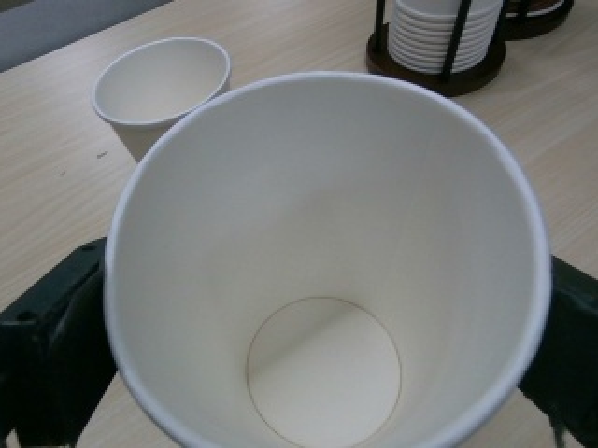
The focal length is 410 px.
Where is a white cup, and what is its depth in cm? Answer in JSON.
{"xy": [327, 258], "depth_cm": 14.3}
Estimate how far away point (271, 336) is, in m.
0.169
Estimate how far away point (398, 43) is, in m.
0.305
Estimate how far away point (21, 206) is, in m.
0.299
